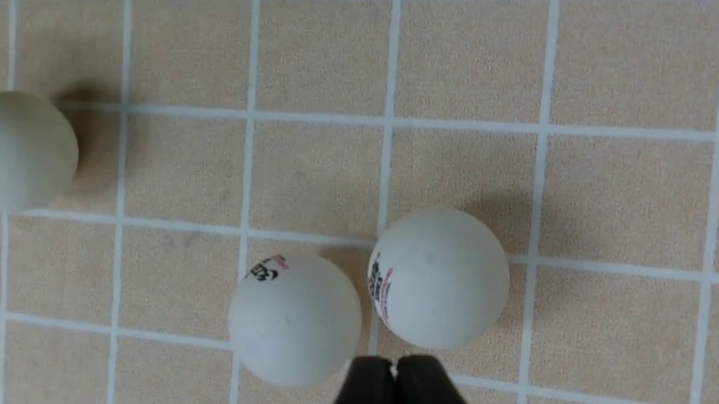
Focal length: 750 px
[request] Does the spot at 16,383 sit beyond the 60 centimeters mark from the camera?
[reply] Nope.
[request] Please report the distance between the lens and the spot at 51,254. No need to be exact. Reply in plain English.
[reply] Depth: 28 centimeters.
[request] How far back from the lens is the spot at 321,299? No need to be exact. Reply in plain English.
[reply] Somewhere near 21 centimeters.
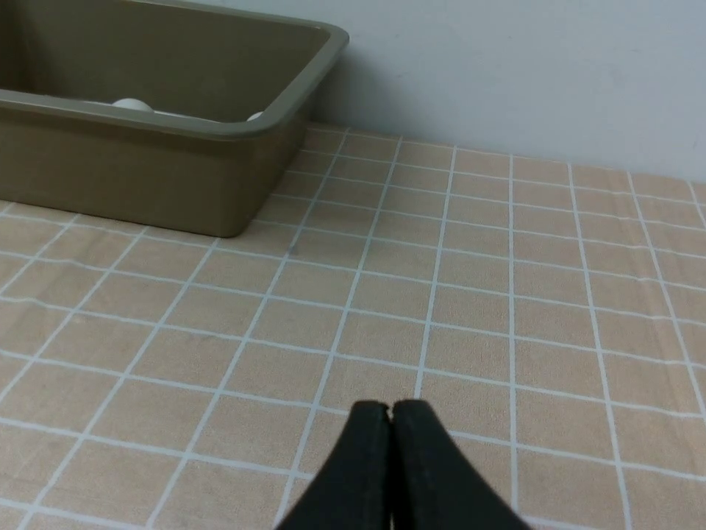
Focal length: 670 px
[request] Does the spot at 579,347 sit beyond the 20 centimeters mark from the camera?
[reply] Yep.
[request] Please report the distance between the lens and the spot at 440,263. No need to be exact. Reply in plain English.
[reply] Depth: 43 centimeters.
[request] How far back from the lens is the spot at 31,437? No need to be exact. Reply in plain English.
[reply] Somewhere near 30 centimeters.
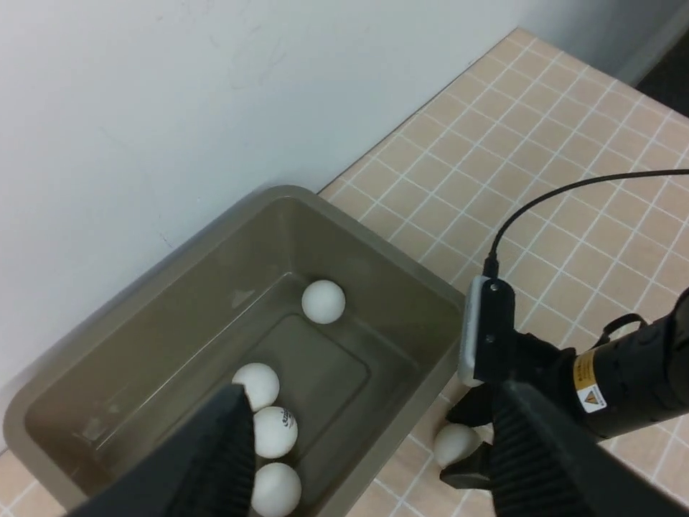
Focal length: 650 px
[request] Does the spot at 476,307 sit beyond the 79 centimeters mark from the camera?
[reply] Nope.
[request] Please report the distance between the lens and the spot at 104,139. No need to be exact. Reply in plain English.
[reply] Depth: 41 centimeters.
[request] How far back from the lens is the spot at 540,426? No need to be exact. Reply in plain English.
[reply] Somewhere near 9 centimeters.
